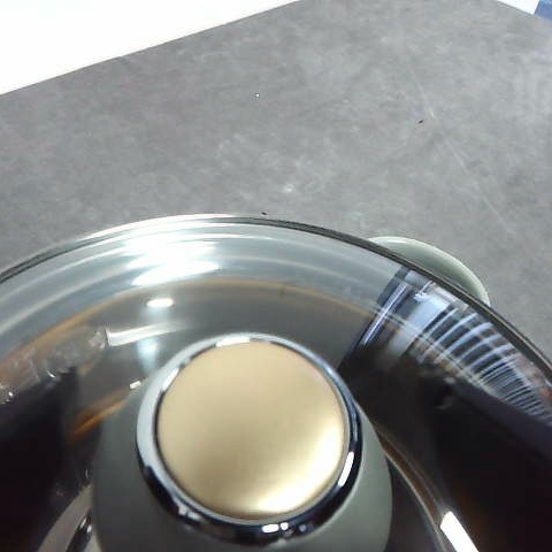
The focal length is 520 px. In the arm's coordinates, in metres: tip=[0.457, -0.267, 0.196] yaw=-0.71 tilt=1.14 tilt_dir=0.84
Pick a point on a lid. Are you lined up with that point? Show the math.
Lid: at (219, 346)
Going straight down, the gripper lands at: (248, 382)
Gap right in the image ≈ -0.007 m
Gap up in the image ≈ -0.001 m
Image right, in the arm's axes = (cos(yaw), sin(yaw)) = (cos(-0.71), sin(-0.71)) = (0.758, -0.652)
Image up, in the arm's axes = (-sin(yaw), cos(yaw)) = (0.652, 0.758)
Move = gap right × image right + gap up × image up = -0.007 × (0.758, -0.652) + (-0.001) × (0.652, 0.758) = (-0.006, 0.004) m
New position = tip + move = (0.457, -0.267) + (-0.006, 0.004) = (0.451, -0.263) m
Distance to move = √((-0.006)² + 0.004²) = 0.007 m
Lined up (within 0.02 m)? 0.007 < 0.02, so yes
